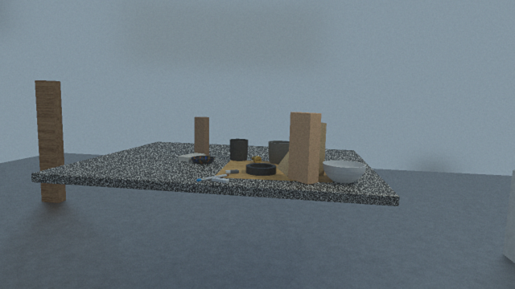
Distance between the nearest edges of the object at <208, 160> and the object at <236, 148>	7 centimeters
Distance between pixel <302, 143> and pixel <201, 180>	32 centimeters
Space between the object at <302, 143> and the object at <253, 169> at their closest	6 centimeters
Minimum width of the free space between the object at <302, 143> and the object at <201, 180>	18 centimeters
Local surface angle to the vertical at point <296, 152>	0 degrees
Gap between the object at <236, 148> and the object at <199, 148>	11 centimeters
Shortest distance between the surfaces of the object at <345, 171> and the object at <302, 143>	2 centimeters
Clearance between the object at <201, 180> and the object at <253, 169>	6 centimeters
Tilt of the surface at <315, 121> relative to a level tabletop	90 degrees
